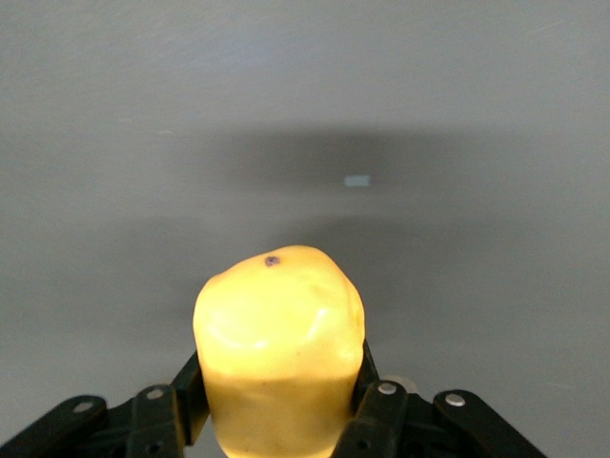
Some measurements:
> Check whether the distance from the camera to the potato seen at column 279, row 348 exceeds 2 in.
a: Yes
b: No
a
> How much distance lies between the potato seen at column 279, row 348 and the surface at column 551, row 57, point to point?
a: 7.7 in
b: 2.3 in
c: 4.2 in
a
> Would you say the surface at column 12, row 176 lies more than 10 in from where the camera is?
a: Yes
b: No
b
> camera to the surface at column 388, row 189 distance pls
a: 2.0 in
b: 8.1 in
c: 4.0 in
b
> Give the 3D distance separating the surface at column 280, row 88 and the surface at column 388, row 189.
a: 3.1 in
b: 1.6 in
a
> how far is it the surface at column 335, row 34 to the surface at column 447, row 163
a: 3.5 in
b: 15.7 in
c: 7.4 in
a
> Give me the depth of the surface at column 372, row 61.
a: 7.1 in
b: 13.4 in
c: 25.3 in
a
